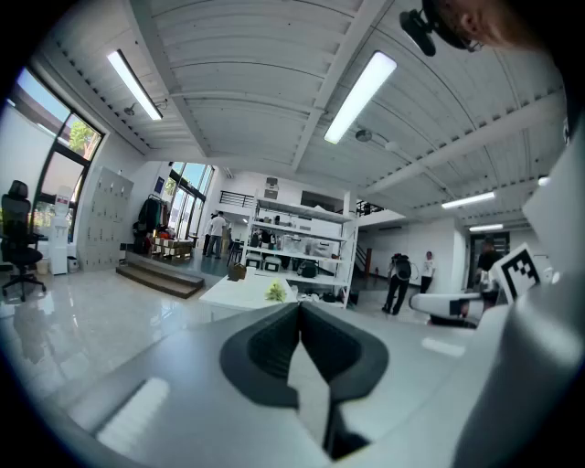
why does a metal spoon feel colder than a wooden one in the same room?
metal conducts heat away from your hand faster than wood does.
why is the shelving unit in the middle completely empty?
it isn't empty, there are things on its shelves.
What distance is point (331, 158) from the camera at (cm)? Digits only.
233
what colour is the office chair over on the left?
the office chair is black.
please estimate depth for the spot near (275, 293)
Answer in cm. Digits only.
85
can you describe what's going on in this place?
it's a bright indoor workspace with a shiny floor, a white ceiling with long lights, and tall windows on the left. a shelf full of items stands in the middle, and a few people are standing around in the background. a dark gripper is in the foreground.
